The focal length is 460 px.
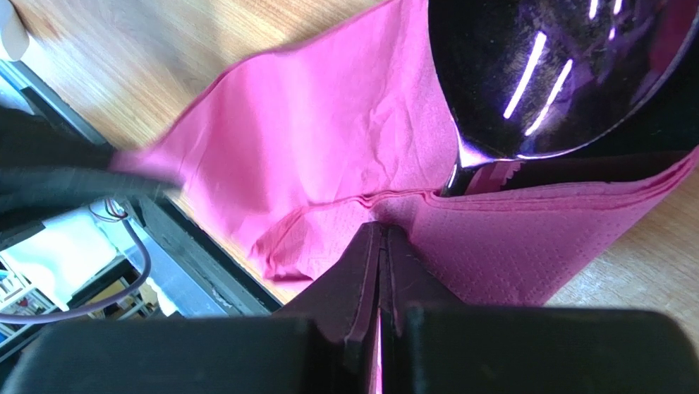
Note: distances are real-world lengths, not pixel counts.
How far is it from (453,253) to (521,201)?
0.028 m

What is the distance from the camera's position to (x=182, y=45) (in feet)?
0.589

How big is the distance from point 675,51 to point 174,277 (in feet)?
1.978

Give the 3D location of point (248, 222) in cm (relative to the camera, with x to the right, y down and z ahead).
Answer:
(-3.9, 1.0, 18.2)

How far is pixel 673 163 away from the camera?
70 mm

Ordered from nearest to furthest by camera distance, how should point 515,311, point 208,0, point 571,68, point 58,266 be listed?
point 515,311 → point 571,68 → point 208,0 → point 58,266

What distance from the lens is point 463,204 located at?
0.103m

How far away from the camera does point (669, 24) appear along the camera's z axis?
5.8cm

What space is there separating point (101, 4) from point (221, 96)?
0.106m

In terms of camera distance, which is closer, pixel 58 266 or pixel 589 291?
pixel 589 291

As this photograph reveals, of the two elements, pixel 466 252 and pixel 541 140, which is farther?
pixel 466 252

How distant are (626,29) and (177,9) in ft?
0.492

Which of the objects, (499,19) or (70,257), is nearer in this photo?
(499,19)

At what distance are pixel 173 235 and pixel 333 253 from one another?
314 millimetres

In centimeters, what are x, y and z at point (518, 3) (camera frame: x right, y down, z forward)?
(2.7, -3.1, 7.0)

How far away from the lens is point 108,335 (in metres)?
0.035

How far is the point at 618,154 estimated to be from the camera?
0.246ft

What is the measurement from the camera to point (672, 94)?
0.064 m

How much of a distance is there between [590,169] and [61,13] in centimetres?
29.9

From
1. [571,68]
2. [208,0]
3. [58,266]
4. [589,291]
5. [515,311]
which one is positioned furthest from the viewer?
[58,266]

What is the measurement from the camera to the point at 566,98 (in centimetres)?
7.3

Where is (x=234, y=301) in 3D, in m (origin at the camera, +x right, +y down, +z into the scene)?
(-0.101, 0.092, 0.413)

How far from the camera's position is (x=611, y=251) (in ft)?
0.304
